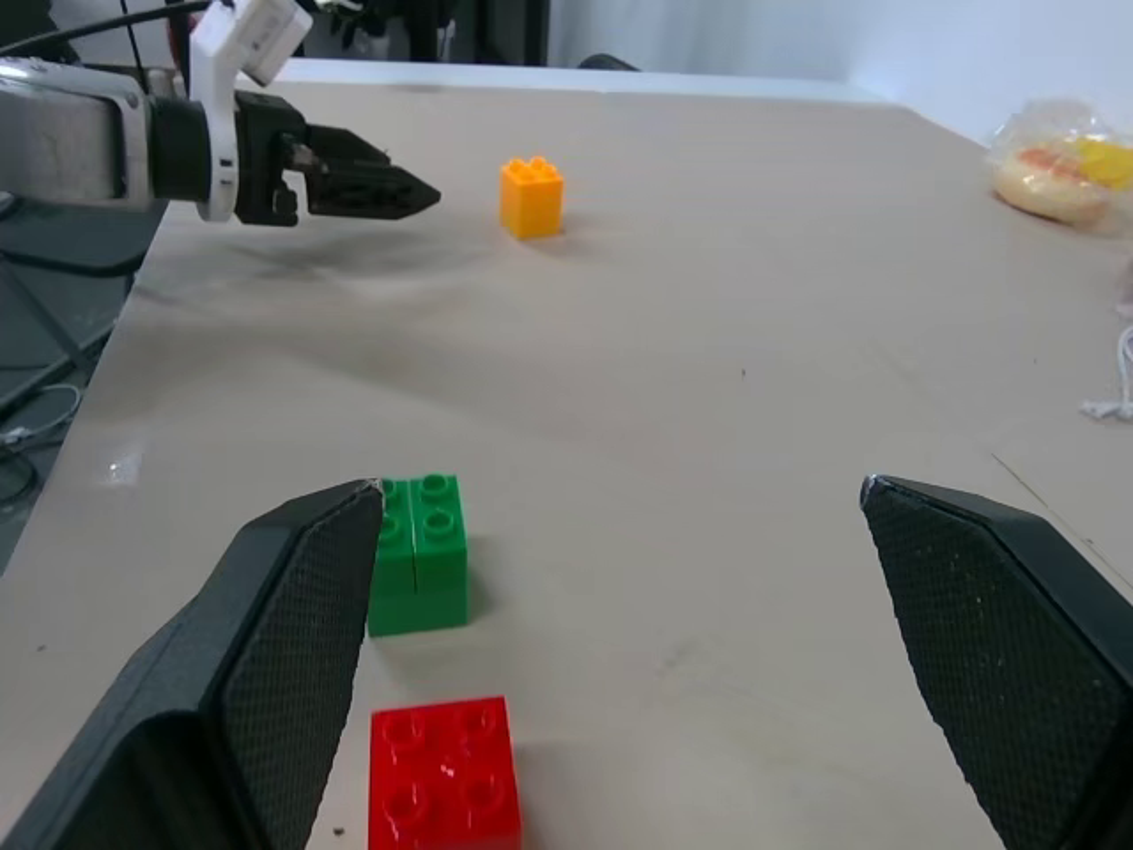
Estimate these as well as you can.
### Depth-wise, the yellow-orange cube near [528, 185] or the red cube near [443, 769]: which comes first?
Looks like the red cube.

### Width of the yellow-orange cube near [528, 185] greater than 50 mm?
no

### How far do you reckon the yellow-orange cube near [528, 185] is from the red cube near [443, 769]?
The distance is about 357 mm.

